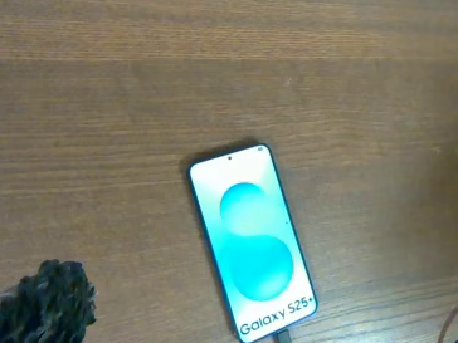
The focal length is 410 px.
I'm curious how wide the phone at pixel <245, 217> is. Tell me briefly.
2.9in wide.
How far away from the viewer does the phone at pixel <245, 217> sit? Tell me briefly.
About 13.8in from the camera.
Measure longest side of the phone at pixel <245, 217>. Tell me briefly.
About 6.2in.
